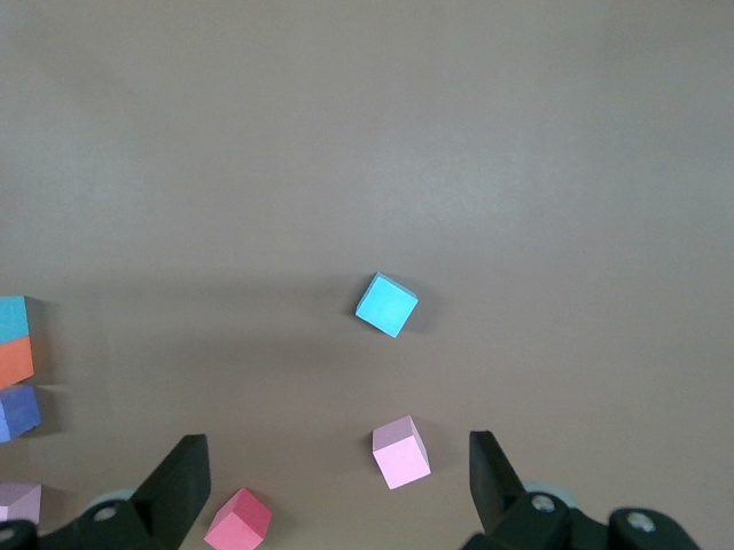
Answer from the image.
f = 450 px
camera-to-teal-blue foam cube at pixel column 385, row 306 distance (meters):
0.57
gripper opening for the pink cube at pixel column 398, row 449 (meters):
0.06
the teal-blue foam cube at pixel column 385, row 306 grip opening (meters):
0.06
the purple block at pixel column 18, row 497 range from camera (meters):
0.62
